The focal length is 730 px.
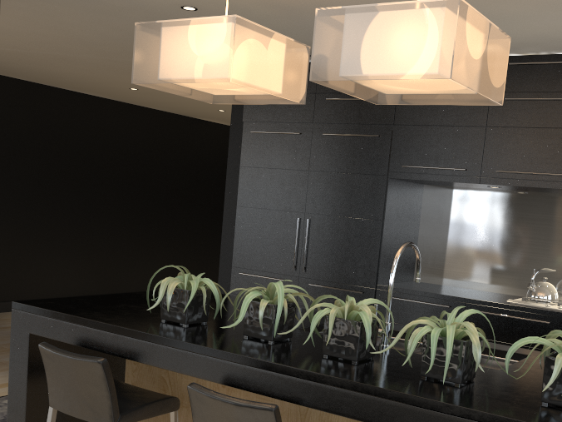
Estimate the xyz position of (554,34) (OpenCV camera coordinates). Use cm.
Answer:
(164, -105, 452)

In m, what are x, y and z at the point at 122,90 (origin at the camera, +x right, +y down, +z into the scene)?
(-1.88, -1.41, 8.94)

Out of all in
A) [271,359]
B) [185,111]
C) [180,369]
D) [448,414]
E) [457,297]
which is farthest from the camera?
[185,111]

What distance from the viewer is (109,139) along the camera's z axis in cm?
995

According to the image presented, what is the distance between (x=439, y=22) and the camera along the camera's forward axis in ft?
8.05

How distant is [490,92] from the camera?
108 inches

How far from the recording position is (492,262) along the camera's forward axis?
5.83 m

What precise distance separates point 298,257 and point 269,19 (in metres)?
2.02

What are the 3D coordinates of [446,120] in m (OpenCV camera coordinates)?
(1.20, -0.65, 5.39)

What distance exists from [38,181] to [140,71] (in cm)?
630

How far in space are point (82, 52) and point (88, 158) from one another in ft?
10.4

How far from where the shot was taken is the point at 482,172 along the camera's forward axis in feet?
17.1

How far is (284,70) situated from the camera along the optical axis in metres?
3.22

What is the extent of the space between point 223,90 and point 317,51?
78 centimetres

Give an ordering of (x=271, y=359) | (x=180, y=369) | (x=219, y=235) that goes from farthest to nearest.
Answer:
(x=219, y=235)
(x=180, y=369)
(x=271, y=359)

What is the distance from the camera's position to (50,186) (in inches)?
362

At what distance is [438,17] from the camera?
8.06 ft

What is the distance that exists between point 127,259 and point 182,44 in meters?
7.61

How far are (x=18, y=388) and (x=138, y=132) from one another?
7505 mm

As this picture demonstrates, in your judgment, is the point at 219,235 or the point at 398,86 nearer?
the point at 398,86

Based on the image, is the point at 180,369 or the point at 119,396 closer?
the point at 180,369

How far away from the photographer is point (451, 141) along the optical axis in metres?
5.36

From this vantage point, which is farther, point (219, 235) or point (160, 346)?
point (219, 235)
